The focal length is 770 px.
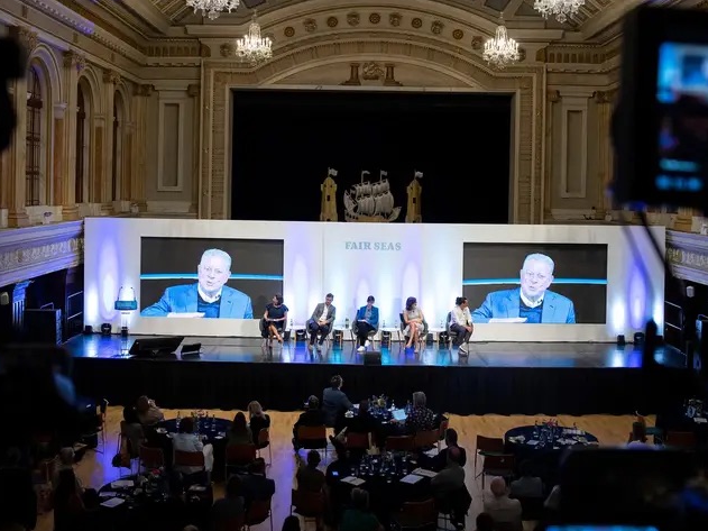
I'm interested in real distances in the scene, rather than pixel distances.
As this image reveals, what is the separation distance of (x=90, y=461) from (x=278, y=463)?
2.84 meters

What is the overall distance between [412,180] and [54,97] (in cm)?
1163

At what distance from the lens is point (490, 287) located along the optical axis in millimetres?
17494

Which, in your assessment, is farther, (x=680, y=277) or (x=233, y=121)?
(x=233, y=121)

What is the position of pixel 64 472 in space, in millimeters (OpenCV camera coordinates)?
(-3050, 2158, 8277)

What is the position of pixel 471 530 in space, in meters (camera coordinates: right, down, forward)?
(1.38, 3.10, 9.48)

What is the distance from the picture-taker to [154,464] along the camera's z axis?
9.96m

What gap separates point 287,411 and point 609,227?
843cm

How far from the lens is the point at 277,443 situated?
43.4ft

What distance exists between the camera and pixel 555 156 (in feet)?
75.1

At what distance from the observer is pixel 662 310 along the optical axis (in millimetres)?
17694

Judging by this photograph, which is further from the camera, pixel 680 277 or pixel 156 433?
pixel 680 277

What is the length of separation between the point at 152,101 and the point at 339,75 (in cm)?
560

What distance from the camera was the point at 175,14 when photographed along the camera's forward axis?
71.3 ft

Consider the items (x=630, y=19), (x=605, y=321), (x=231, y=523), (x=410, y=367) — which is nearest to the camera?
(x=630, y=19)

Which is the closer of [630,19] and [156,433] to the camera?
[630,19]

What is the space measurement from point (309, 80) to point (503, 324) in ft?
32.0

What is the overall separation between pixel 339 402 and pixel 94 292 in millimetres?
7860

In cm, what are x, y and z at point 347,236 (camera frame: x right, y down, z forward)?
(-16, -67, 1726)

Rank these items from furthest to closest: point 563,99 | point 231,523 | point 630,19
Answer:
point 563,99
point 231,523
point 630,19

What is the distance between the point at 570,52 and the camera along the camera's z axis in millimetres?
22289

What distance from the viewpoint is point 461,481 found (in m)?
8.82

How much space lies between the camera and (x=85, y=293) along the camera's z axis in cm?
1739
